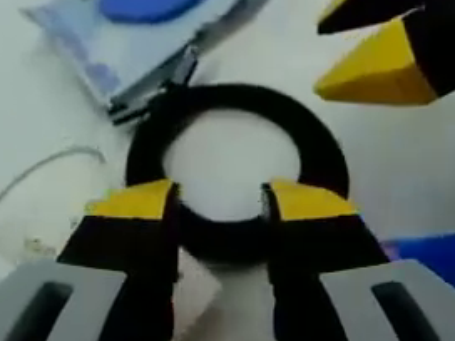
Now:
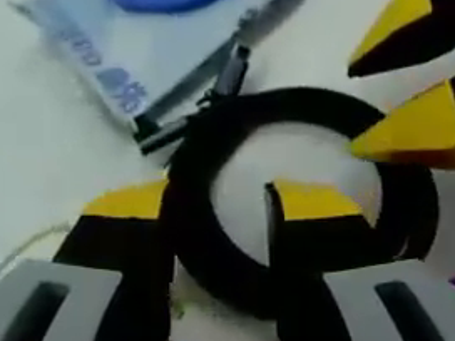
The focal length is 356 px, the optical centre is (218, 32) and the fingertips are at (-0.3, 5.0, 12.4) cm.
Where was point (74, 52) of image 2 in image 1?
[68, 49]
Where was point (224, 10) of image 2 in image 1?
[186, 23]
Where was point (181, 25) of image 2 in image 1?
[152, 33]
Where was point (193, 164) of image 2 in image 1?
[151, 135]
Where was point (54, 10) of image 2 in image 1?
[53, 16]
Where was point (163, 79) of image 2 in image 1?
[134, 72]
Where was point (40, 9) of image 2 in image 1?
[43, 14]
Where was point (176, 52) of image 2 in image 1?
[146, 53]
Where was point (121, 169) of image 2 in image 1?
[98, 140]
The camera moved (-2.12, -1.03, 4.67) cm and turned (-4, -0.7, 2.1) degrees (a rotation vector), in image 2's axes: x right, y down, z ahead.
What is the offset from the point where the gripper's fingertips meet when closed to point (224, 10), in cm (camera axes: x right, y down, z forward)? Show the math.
Same point in image 1: (186, 23)
Lens distortion: small
Without the rotation = (186, 23) rotated by (4, 0.7, -2.1) degrees = (189, -1)
Shift in x = 189 - 224 = -35 px
Pixels from centre = 189 - 218 = -29 px
Depth = (focal length · move right - pixels from centre · move ahead) / shift = (356 · (-2.12) - (-29) · 4.67) / (-35) = (-754.72 - (-135.43)) / (-35) = -619.29 / (-35) = 17.7 cm
Right of the camera = (x - centre x) · depth / focal length = (224 - 218) · 17.7 / 356 = 0.3 cm
Down from the camera = (y - centre y) · depth / focal length = (10 - 32) · 17.7 / 356 = -1.1 cm
From the fingertips = (right, down, depth) - fingertips = (0.3, -1.1, 17.7) - (-0.3, 5.0, 12.4) = (0.6, -6.1, 5.3) cm
Between the fingers? no
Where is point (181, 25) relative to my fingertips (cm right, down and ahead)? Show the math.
Same point in image 1: (152, 33)
Lens distortion: small
Without the rotation = (152, 33) rotated by (4, 0.7, -2.1) degrees = (156, 10)
Shift in x = 156 - 181 = -25 px
Pixels from centre = 156 - 218 = -62 px
Depth = (focal length · move right - pixels from centre · move ahead) / shift = (356 · (-2.12) - (-62) · 4.67) / (-25) = (-754.72 - (-289.54)) / (-25) = -465.18 / (-25) = 18.6 cm
Right of the camera = (x - centre x) · depth / focal length = (181 - 218) · 18.6 / 356 = -1.9 cm
Down from the camera = (y - centre y) · depth / focal length = (25 - 32) · 18.6 / 356 = -0.4 cm
From the fingertips = (right, down, depth) - fingertips = (-1.9, -0.4, 18.6) - (-0.3, 5.0, 12.4) = (-1.6, -5.4, 6.2) cm
Between the fingers? no
